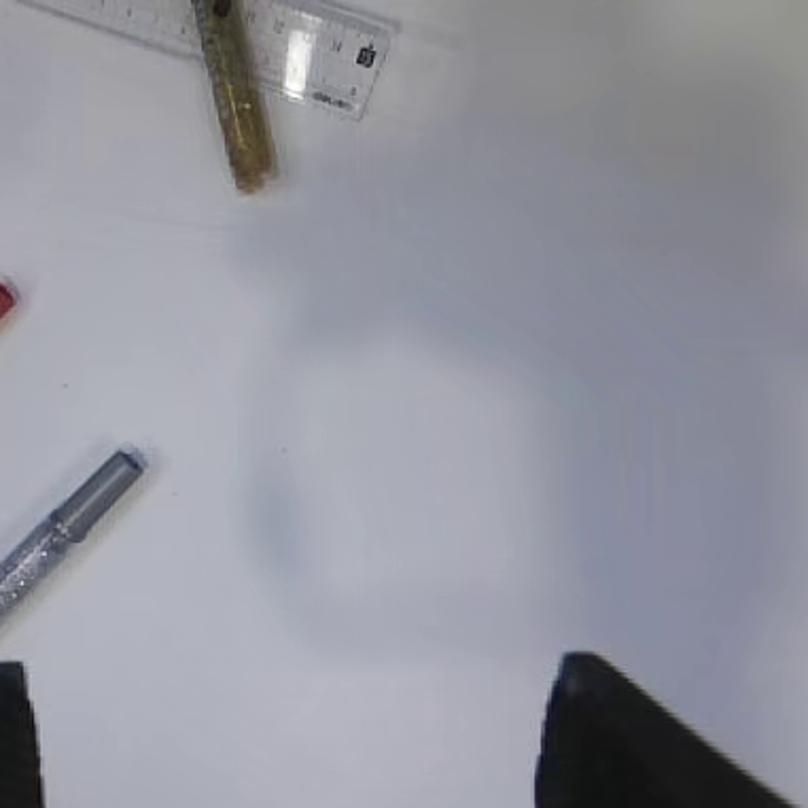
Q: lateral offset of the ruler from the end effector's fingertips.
Right by 16 mm
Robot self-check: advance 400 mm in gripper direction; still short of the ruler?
No
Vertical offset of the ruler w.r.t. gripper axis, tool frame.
Up by 56 mm
